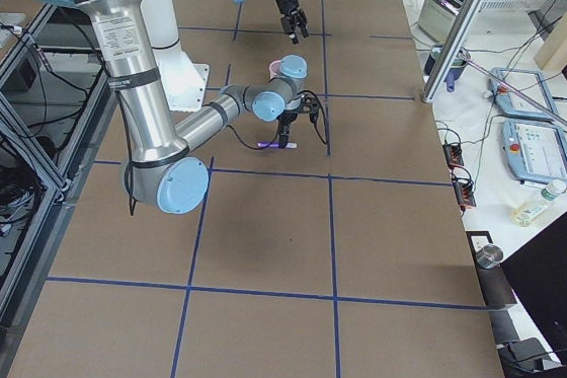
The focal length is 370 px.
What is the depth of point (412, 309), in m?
0.991
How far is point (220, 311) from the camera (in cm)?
98.8
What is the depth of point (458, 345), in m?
0.940
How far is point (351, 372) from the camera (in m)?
0.908
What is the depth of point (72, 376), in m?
0.900
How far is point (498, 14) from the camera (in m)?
1.978
